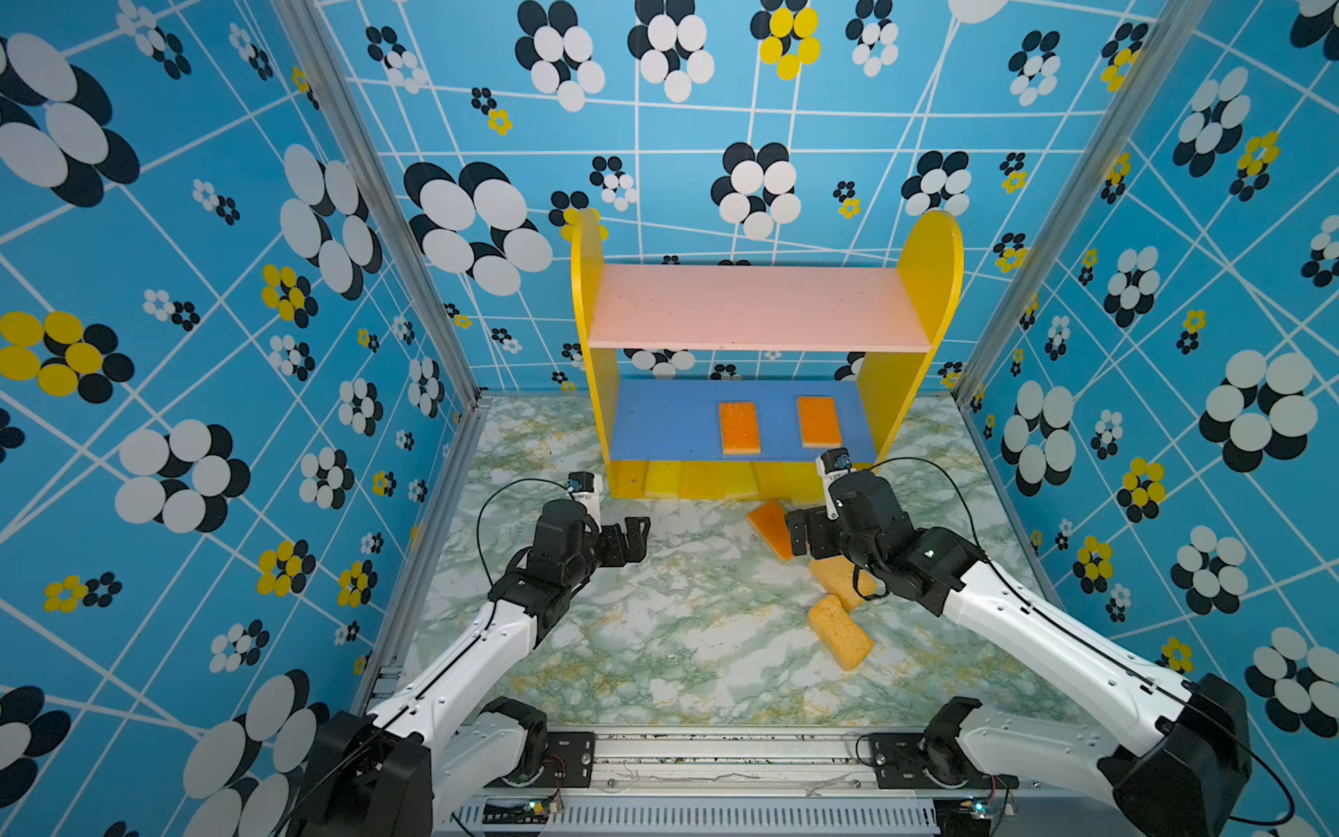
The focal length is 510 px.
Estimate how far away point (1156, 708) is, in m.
0.408
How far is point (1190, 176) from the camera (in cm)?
70.3
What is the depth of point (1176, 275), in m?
0.730
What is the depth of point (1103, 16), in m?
0.712
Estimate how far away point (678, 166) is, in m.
0.881
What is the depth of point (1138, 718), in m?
0.408
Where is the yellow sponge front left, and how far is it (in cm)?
(663, 479), 105.4 cm
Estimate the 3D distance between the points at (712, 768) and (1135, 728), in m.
0.529
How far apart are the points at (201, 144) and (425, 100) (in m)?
0.325
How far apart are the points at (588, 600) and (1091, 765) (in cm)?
70.6
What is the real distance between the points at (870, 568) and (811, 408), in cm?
44.4
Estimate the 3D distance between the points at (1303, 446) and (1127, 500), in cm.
25.0
